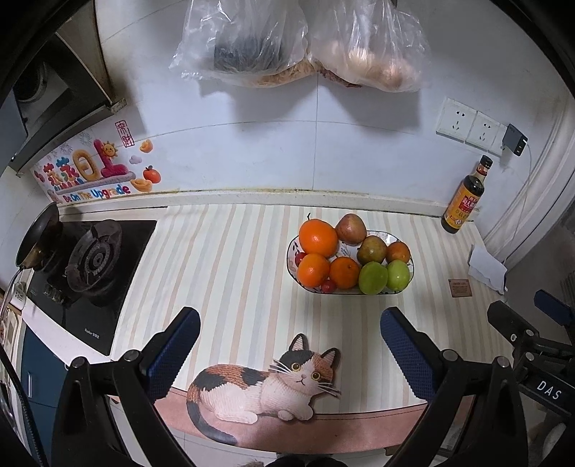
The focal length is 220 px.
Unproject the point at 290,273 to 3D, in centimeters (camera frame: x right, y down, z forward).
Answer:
(0.4, 5.8, 43.8)

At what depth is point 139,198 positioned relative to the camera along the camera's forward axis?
23.28 inches

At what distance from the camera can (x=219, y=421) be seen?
0.291 meters

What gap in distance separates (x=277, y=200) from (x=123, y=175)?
0.502 m

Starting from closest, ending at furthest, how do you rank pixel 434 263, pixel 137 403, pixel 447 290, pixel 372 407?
pixel 137 403 < pixel 372 407 < pixel 447 290 < pixel 434 263

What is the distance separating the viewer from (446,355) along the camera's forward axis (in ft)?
0.207

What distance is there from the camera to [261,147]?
1.519ft

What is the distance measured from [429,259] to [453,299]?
0.397 feet

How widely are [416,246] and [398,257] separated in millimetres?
130

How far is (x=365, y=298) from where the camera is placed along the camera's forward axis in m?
0.431

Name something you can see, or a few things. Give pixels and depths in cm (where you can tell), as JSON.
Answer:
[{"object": "oval patterned fruit bowl", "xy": [410, 259], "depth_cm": 44.6}, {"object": "small red fruit", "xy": [328, 285], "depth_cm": 40.6}, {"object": "cat-shaped mat", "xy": [266, 385], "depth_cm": 33.8}, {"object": "gas hob", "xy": [93, 258]}, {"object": "pan", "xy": [37, 234]}]

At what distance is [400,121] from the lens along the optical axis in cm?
36.8

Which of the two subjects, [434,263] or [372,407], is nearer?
[372,407]

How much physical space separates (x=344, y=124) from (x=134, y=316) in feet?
2.086

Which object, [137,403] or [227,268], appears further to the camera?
[227,268]

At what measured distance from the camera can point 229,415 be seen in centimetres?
30.1

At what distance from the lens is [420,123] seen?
35.9cm

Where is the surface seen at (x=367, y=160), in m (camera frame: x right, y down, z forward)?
(0.185, -0.194, 0.466)
